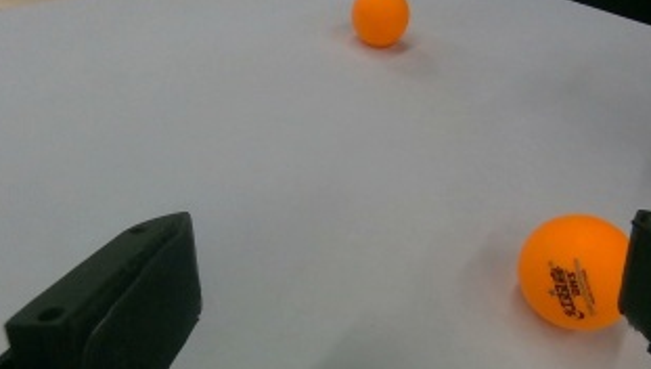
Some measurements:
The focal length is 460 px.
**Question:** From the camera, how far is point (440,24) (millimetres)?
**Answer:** 364 mm

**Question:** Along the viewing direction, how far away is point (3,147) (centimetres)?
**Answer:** 22.4 cm

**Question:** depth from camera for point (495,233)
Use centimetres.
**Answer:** 19.4 cm

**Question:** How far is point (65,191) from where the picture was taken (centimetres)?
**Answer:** 20.3 cm

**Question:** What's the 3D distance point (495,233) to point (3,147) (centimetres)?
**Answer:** 22.9 cm

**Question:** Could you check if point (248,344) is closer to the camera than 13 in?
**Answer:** yes

